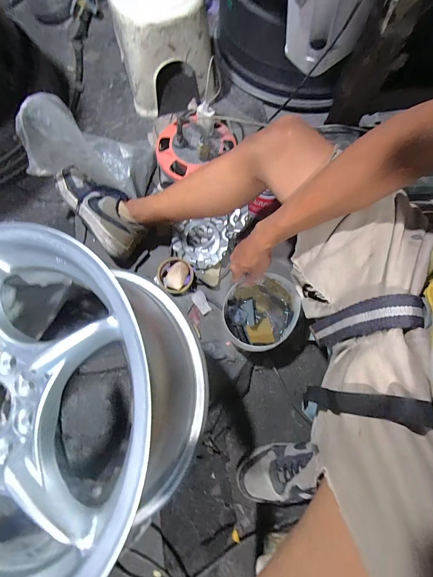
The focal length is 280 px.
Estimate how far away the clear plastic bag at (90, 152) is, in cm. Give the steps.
Endpoints: (15, 129), (156, 160)
True span: about 34.2 cm
Apparent span = sqrt((156 - 15)^2 + (160 - 129)^2) = 144 px
Distance = focal length * true span / apparent span = 280 * 34.2 / 144 = 66.5 cm
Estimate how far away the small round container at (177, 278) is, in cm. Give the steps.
Endpoints: (175, 257), (175, 295)
True span: about 9.4 cm
Apparent span = 295 - 257 = 38 px
Distance = focal length * true span / apparent span = 280 * 9.4 / 38 = 69.3 cm
